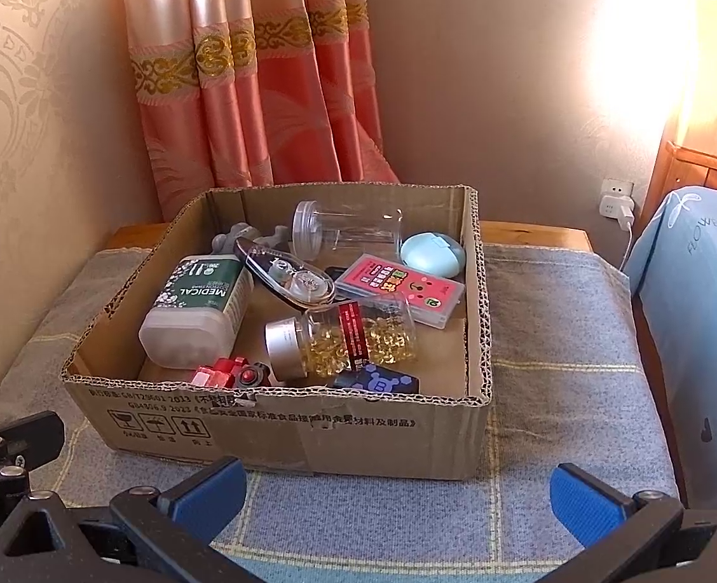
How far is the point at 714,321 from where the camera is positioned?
24.82 inches

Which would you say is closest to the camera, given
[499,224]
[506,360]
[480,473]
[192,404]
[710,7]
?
[192,404]

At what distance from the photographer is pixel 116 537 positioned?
7.3cm

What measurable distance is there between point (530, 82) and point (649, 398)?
0.899 metres

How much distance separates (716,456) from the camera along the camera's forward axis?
55.4 centimetres

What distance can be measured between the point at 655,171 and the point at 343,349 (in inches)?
38.72

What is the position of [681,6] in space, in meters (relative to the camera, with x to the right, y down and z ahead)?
(0.636, -0.627, 0.675)

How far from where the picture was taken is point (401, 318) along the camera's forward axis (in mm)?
299

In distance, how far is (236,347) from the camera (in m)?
0.344

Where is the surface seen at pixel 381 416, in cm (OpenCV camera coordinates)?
(1.1, 6.1, 22.4)

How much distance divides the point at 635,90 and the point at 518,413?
1.012m

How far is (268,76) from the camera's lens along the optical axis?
697mm

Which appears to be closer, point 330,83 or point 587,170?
point 330,83

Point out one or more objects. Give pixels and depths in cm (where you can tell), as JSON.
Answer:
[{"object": "clear correction tape dispenser", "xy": [288, 276]}, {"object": "pale blue round case", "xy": [431, 252], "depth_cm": 39.0}, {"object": "charger", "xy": [616, 204], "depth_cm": 107.2}, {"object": "clear jar", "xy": [346, 227]}, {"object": "cardboard box", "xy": [288, 426], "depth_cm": 23.8}, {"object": "pink card case", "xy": [400, 287], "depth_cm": 35.6}]

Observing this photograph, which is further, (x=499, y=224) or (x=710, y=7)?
(x=710, y=7)

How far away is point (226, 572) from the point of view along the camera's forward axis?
0.193 ft

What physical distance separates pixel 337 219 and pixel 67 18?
415 millimetres

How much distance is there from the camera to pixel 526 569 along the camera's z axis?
213 millimetres
